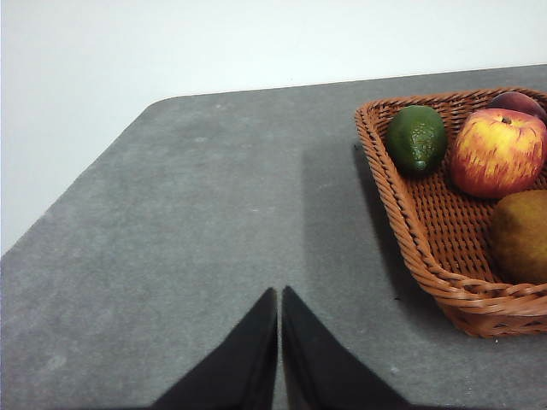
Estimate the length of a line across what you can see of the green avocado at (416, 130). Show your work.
Real size ≈ 7.2 cm
Endpoints: (416, 105), (416, 178)
Size in pixels = 178 - 105 = 73 px
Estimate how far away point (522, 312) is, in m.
0.181
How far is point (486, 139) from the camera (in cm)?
30.1
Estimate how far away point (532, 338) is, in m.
0.232
